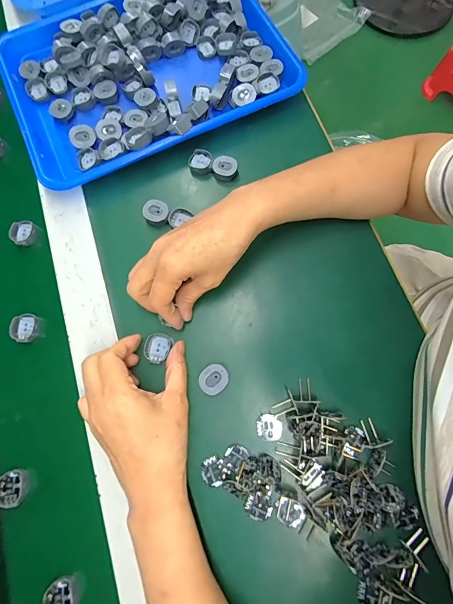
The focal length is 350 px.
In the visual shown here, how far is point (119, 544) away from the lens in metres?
0.337

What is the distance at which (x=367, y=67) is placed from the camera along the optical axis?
1206 millimetres

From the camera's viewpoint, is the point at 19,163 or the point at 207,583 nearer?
the point at 207,583

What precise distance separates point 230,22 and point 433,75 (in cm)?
107.5

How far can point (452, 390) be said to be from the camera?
0.295 metres

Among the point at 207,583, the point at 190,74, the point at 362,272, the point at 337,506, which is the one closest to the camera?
the point at 207,583

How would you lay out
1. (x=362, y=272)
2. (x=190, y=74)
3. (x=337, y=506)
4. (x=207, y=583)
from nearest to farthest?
(x=207, y=583) → (x=337, y=506) → (x=362, y=272) → (x=190, y=74)

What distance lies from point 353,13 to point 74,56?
136.2 centimetres

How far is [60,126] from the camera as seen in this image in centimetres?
41.3

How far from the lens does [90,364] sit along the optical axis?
331 millimetres

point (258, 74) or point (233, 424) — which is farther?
point (258, 74)

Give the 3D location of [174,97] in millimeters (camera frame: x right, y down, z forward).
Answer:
(-62, -243, 393)

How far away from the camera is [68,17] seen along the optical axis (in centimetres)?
42.2

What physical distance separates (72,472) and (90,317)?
0.155 meters

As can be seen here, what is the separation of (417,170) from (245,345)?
0.249 metres

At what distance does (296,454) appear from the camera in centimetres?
34.2

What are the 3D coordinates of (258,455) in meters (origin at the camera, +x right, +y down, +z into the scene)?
(0.030, 0.139, 0.345)

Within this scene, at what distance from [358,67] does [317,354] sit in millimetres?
1315

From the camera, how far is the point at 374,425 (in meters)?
0.344

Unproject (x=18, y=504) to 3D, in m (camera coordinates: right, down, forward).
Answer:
(-0.189, 0.182, 0.356)

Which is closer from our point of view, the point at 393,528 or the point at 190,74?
the point at 393,528

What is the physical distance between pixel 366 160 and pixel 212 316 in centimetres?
22.1

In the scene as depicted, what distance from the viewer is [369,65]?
1202 millimetres
